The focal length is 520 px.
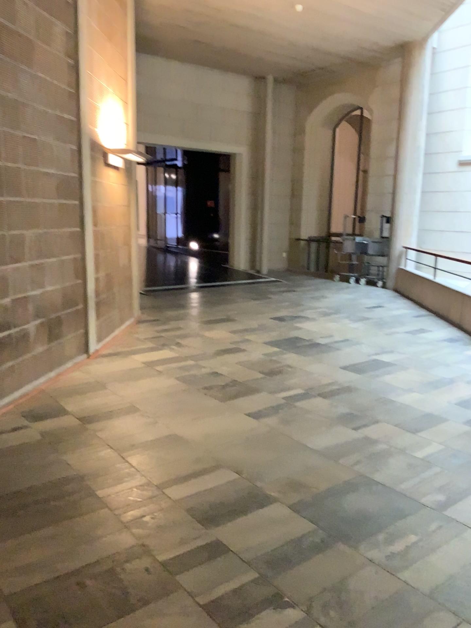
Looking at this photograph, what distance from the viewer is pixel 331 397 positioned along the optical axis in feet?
14.3

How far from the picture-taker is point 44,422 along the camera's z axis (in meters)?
3.74

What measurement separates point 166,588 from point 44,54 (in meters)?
4.14

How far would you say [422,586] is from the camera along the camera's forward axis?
2.17m

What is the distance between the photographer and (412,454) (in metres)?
3.34

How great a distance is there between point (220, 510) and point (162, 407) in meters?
1.52

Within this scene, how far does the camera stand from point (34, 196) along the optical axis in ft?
14.0

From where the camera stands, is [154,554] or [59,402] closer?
[154,554]

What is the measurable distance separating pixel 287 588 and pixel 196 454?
4.25 feet

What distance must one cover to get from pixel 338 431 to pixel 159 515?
1532mm

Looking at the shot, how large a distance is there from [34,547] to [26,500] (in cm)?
43

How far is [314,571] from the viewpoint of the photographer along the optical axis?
223 cm

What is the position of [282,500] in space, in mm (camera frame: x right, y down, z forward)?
(242, 1001, 2787)

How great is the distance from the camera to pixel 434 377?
4.87 metres

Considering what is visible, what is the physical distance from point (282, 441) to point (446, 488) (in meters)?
1.05

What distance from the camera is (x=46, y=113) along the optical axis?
4.40 m

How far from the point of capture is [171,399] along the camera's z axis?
4254 mm

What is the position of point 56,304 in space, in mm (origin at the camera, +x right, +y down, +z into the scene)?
(-1635, -72, 4762)

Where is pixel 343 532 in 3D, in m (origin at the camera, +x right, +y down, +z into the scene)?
(0.51, 1.05, 2.51)
